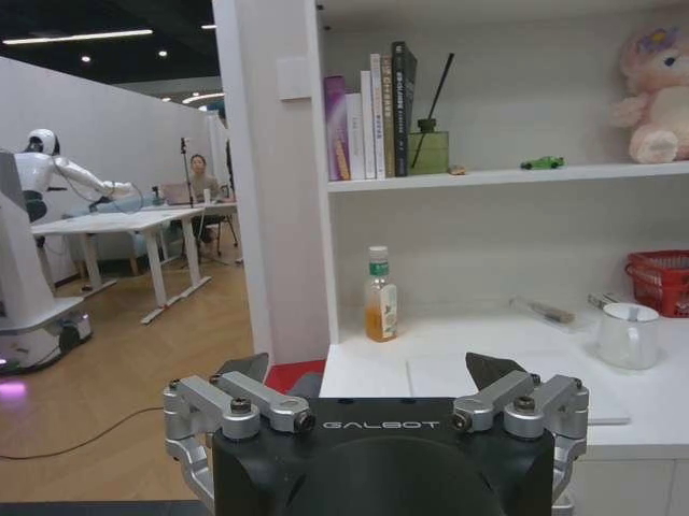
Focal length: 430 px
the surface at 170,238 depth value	195 in
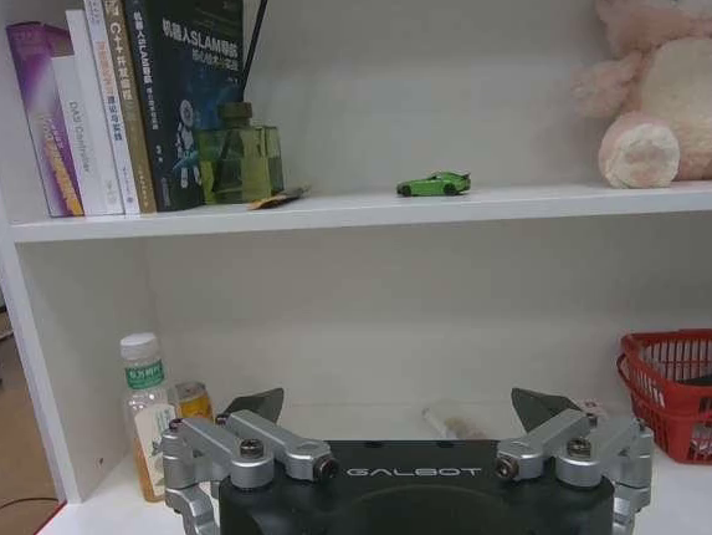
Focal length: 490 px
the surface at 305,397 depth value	31 in
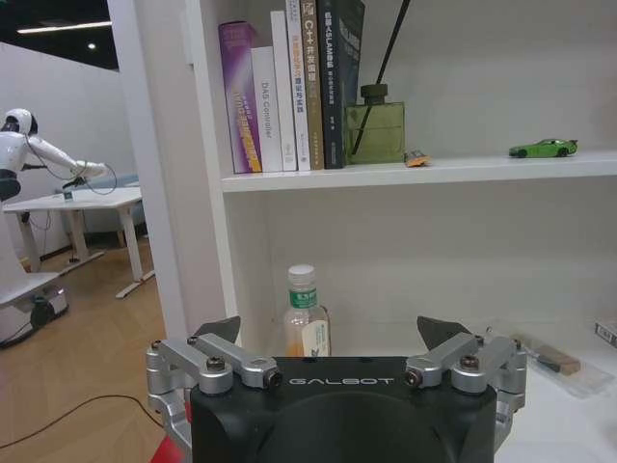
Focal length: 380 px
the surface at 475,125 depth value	27 in
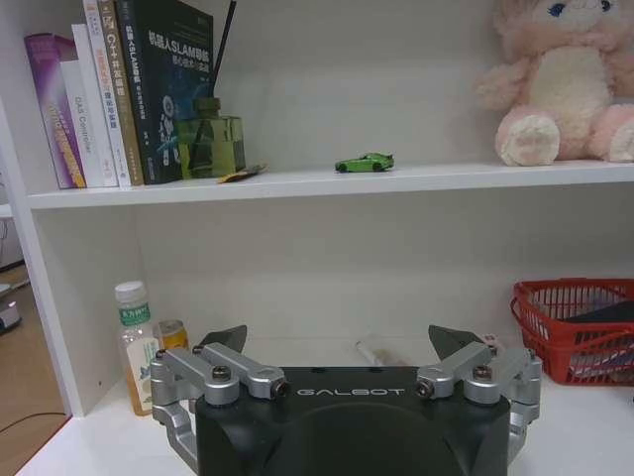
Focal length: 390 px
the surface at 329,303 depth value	30 in
